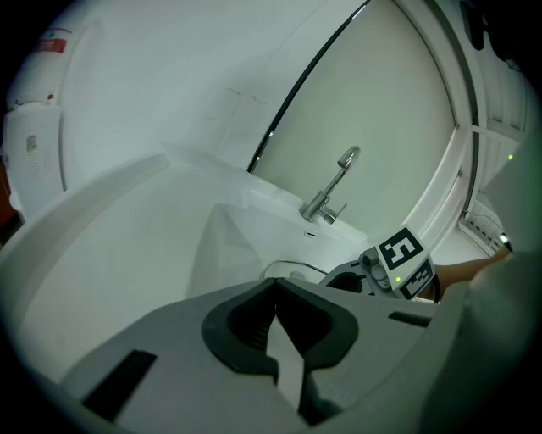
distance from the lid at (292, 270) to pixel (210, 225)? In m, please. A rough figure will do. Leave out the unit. 0.30
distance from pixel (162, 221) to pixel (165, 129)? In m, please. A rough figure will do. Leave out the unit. 0.32
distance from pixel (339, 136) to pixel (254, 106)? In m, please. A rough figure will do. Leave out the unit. 0.41
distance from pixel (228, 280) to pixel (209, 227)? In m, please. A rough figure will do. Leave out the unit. 0.13
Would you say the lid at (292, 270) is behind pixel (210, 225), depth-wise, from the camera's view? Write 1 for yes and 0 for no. 1
